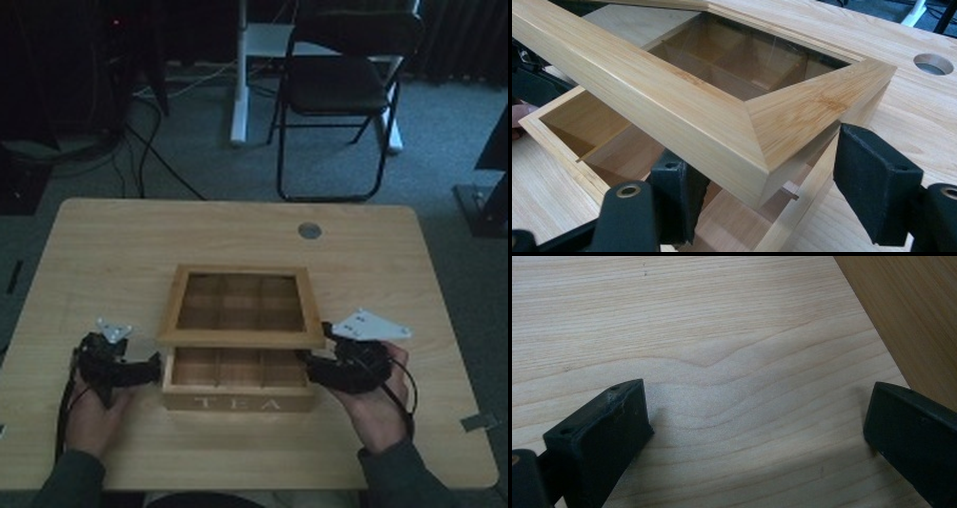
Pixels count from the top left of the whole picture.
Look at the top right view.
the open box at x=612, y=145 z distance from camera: 21.2 cm.
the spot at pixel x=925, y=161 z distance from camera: 25.7 cm.
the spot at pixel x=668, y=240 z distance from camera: 7.6 cm.
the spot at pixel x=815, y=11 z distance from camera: 46.7 cm.
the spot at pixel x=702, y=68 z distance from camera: 26.2 cm.
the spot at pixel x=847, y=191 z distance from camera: 8.8 cm.
